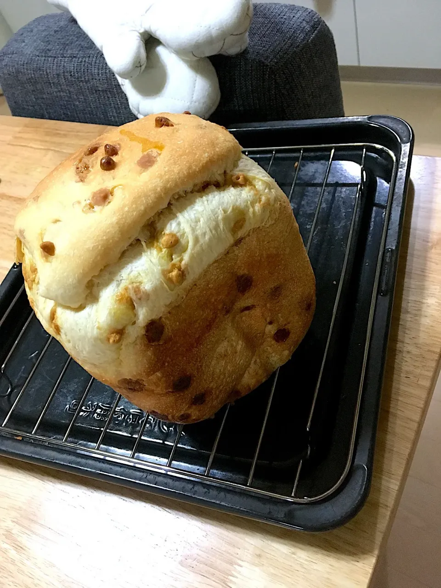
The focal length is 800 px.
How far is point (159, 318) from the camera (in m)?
0.449
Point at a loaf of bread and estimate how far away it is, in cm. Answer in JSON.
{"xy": [168, 266], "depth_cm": 44.3}
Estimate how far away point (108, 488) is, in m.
0.511
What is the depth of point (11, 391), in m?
0.579
